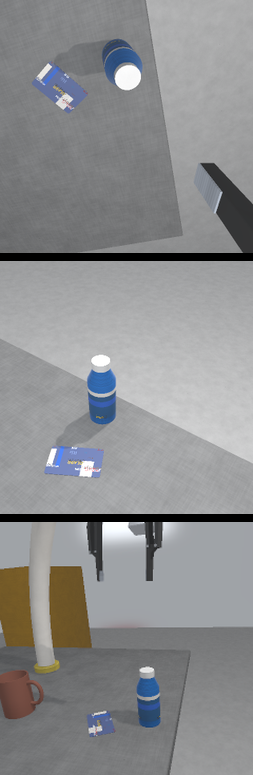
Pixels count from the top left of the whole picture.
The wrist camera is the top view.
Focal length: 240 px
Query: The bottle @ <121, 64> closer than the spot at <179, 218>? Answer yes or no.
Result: Yes.
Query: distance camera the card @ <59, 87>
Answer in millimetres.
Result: 401 millimetres.
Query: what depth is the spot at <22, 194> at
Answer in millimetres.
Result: 506 millimetres.
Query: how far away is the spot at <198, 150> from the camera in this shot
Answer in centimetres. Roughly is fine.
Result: 158 centimetres.
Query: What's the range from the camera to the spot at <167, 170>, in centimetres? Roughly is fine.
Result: 52 centimetres.
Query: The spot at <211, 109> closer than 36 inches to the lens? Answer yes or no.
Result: No.
